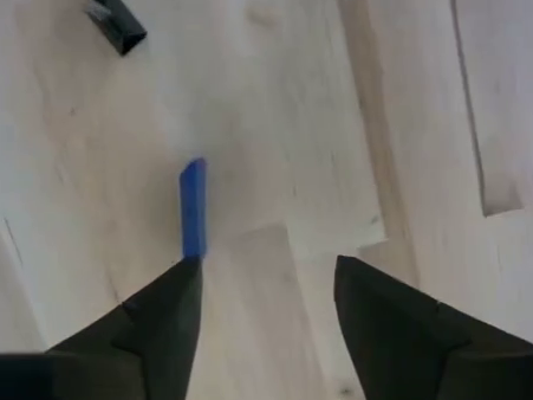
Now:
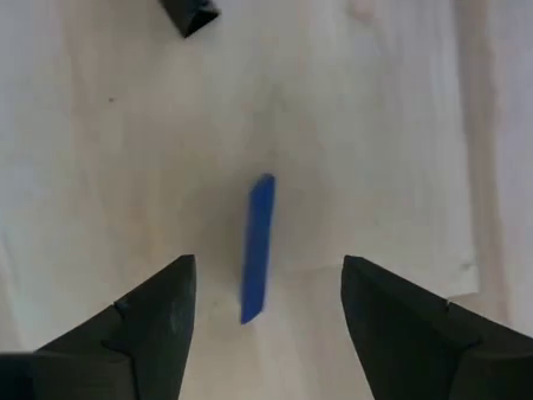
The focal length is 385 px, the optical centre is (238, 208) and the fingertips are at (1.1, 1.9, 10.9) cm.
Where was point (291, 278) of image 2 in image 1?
[229, 243]
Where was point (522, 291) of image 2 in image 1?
[425, 237]
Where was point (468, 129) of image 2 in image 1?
[362, 104]
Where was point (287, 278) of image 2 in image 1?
[226, 243]
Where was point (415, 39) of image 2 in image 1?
[310, 36]
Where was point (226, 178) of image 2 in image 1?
[167, 163]
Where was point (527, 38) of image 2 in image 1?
[405, 26]
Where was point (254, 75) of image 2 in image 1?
[181, 80]
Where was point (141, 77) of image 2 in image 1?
[92, 90]
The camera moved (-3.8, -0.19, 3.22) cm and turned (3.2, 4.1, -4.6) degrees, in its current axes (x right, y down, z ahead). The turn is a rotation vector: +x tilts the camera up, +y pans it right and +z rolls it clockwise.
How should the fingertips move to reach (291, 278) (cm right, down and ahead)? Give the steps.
Match in image 1: (229, 243)
Lens distortion: small
Without the rotation = (229, 243) rotated by (-3.2, -4.1, 4.6) degrees = (198, 263)
Disparity in x = 198 − 291 = -93 px
Pixels from centre = 198 − 238 = -40 px
Depth = (focal length × move right − pixels from centre × move ahead) / disparity = (385 × (-3.8) − (-40) × 3.22) / (-93) = (-1463 − (-128.8)) / (-93) = -1334.2 / (-93) = 14.3 cm
Right of the camera = (x − centre x) × depth / focal length = (291 − 238) × 14.3 / 385 = 2.0 cm
Down from the camera = (y − centre y) × depth / focal length = (278 − 208) × 14.3 / 385 = 2.6 cm
From the fingertips = (right, down, depth) − fingertips = (2.0, 2.6, 14.3) − (1.1, 1.9, 10.9) = (0.9, 0.7, 3.4) cm
Between the fingers? no
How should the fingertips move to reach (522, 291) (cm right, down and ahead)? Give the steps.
Match in image 1: (425, 237)
Lens distortion: small
Without the rotation = (425, 237) rotated by (-3.2, -4.1, 4.6) degrees = (390, 271)
Disparity in x = 390 − 522 = -132 px
Pixels from centre = 390 − 238 = 152 px
Depth = (focal length × move right − pixels from centre × move ahead) / disparity = (385 × (-3.8) − 152 × 3.22) / (-132) = (-1463 − 489.44) / (-132) = -1952.44 / (-132) = 14.8 cm
Right of the camera ≈ 11.1 cm
Down from the camera ≈ 3.2 cm
From the fingertips = (right, down, depth) − fingertips = (11.1, 3.2, 14.8) − (1.1, 1.9, 10.9) = (10.0, 1.3, 3.9) cm
Between the fingers? no
